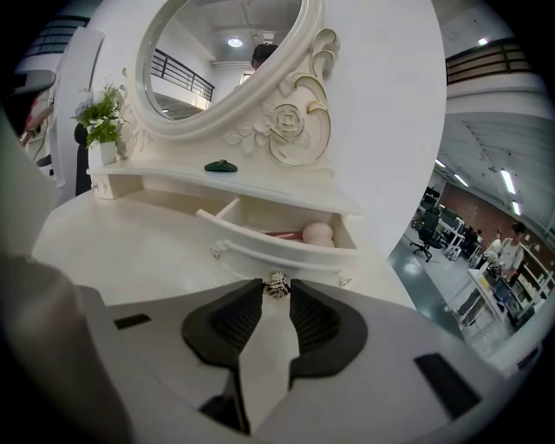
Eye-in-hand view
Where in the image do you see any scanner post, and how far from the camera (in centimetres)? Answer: not in frame
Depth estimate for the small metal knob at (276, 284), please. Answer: 10.5 centimeters
